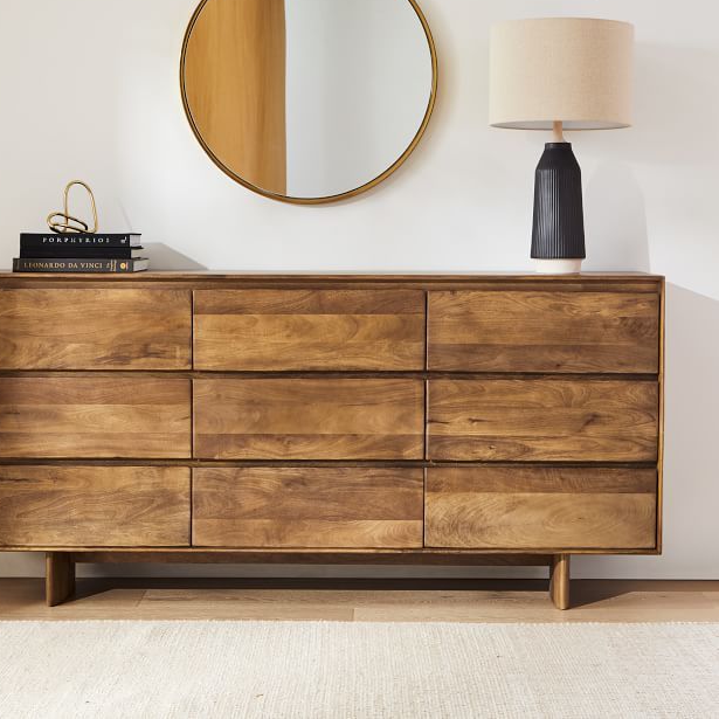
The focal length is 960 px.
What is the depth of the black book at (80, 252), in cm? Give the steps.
Opposite edges: (20, 252), (140, 252)
True size ~ 31.1 cm
Apparent size = 140 - 20 = 120 px
Distance from the camera = focal length * true size / apparent size = 960 * 31.1 / 120 = 248.8 cm
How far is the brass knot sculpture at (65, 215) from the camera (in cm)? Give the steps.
Opposite edges: (72, 179), (72, 233)
True size ~ 15.0 cm
Apparent size = 233 - 179 = 54 px
Distance from the camera = focal length * true size / apparent size = 960 * 15.0 / 54 = 266.7 cm
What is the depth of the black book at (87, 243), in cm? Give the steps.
Opposite edges: (19, 244), (141, 244)
True size ~ 31.6 cm
Apparent size = 141 - 19 = 122 px
Distance from the camera = focal length * true size / apparent size = 960 * 31.6 / 122 = 248.7 cm
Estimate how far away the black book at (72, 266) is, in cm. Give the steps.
Opposite edges: (12, 265), (148, 265)
True size ~ 34.8 cm
Apparent size = 148 - 12 = 136 px
Distance from the camera = focal length * true size / apparent size = 960 * 34.8 / 136 = 245.6 cm
